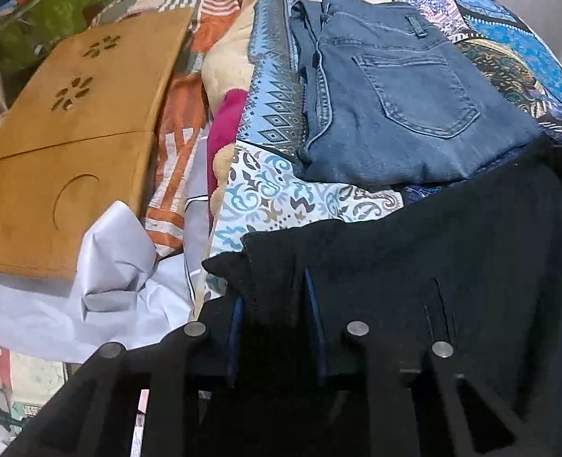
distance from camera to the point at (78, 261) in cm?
16.8 cm.
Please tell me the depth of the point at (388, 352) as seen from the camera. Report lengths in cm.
6.7 cm.
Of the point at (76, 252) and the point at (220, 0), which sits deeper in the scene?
The point at (220, 0).
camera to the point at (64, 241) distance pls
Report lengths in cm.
21.3 cm.
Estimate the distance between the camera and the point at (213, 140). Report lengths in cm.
21.9 cm.
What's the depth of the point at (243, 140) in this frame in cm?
20.1 cm.
